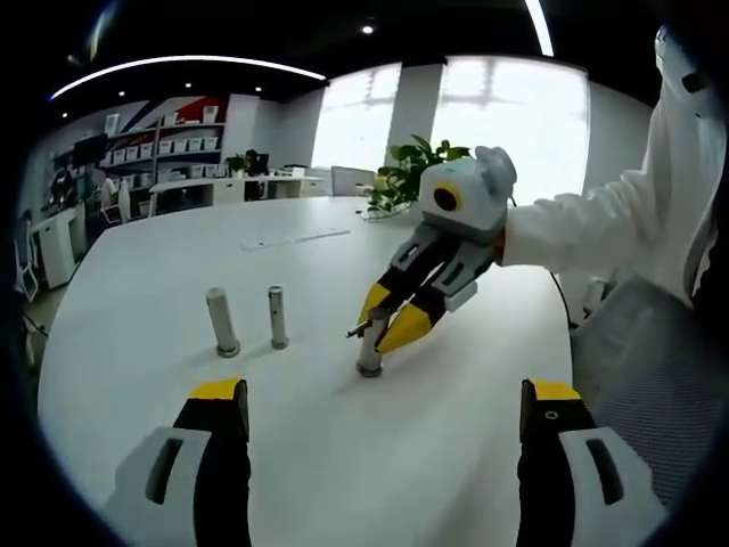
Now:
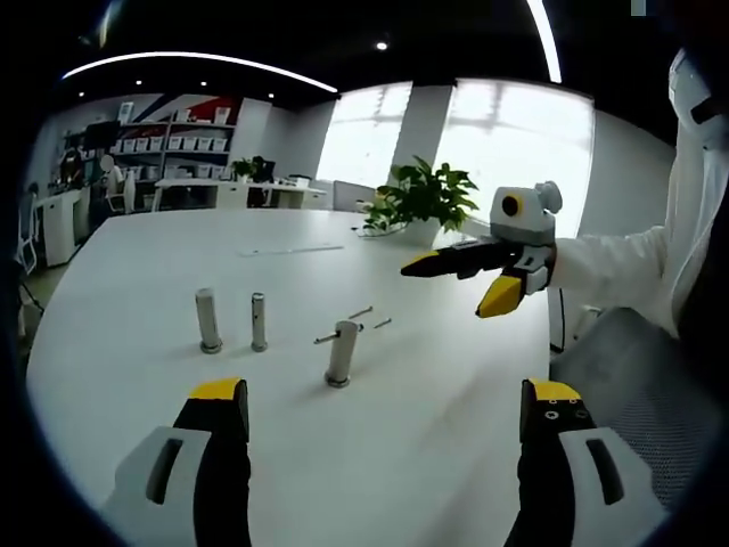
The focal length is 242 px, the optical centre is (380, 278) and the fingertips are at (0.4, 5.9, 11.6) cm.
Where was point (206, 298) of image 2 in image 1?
[218, 298]
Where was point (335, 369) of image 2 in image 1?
[367, 359]
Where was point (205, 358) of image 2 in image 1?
[222, 362]
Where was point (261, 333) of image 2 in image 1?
[281, 329]
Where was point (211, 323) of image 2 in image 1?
[225, 324]
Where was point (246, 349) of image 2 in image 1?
[266, 347]
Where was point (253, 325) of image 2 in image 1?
[272, 321]
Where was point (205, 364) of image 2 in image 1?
[223, 368]
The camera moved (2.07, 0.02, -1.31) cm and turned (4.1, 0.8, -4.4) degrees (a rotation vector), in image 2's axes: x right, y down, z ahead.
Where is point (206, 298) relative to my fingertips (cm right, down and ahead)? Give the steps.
In image 1: (218, 298)
Lens distortion: too large to triangulate
Estimated depth ≈ 18.0 cm
Right of the camera ≈ -16.0 cm
Down from the camera ≈ 1.8 cm
From the fingertips = (right, down, depth) − fingertips = (-16.0, 1.8, 18.0) − (0.4, 5.9, 11.6) = (-16.4, -4.1, 6.4) cm
Between the fingers? no
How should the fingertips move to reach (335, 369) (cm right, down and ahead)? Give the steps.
In image 1: (367, 359)
Lens distortion: too large to triangulate
Estimated depth ≈ 20.9 cm
Right of the camera ≈ -4.2 cm
Down from the camera ≈ 8.4 cm
From the fingertips = (right, down, depth) − fingertips = (-4.2, 8.4, 20.9) − (0.4, 5.9, 11.6) = (-4.6, 2.5, 9.3) cm
Between the fingers? no
